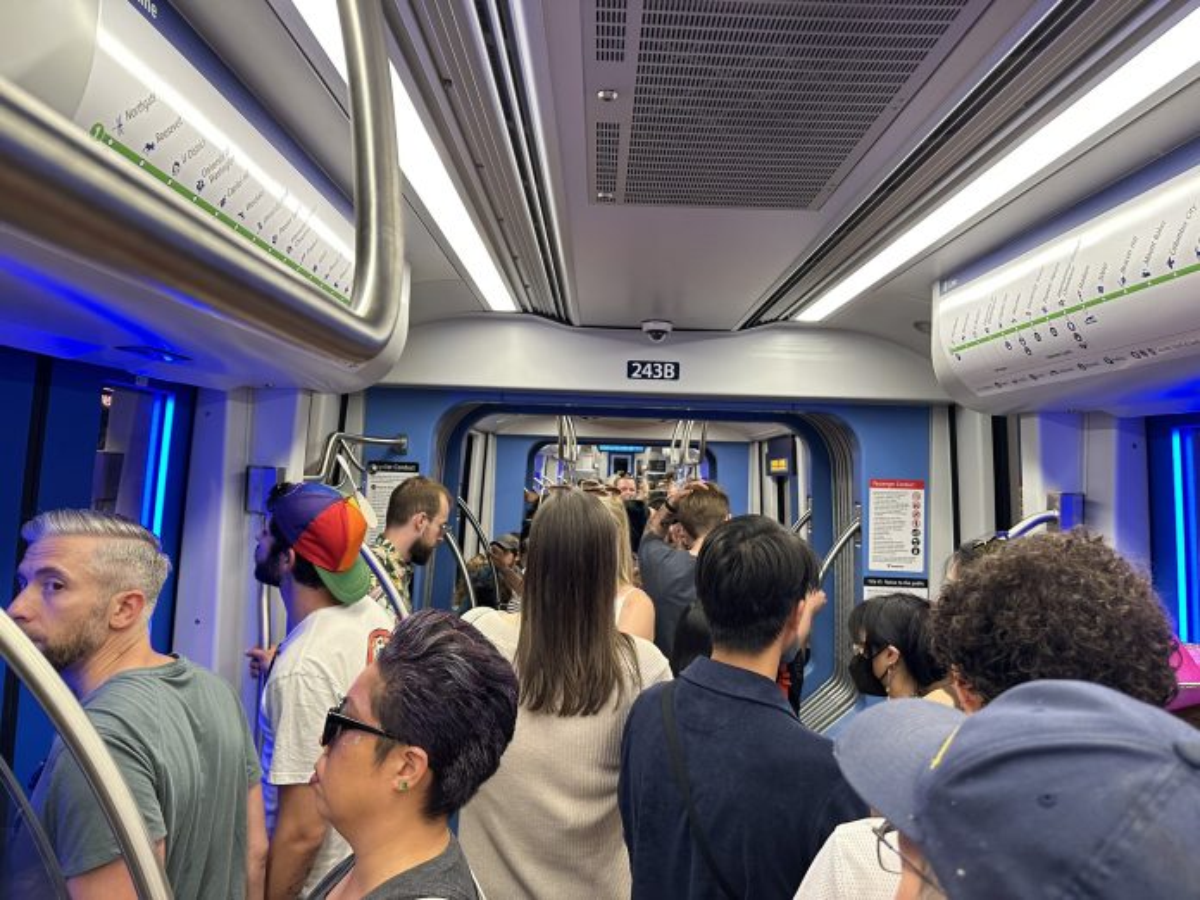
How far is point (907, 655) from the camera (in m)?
2.002
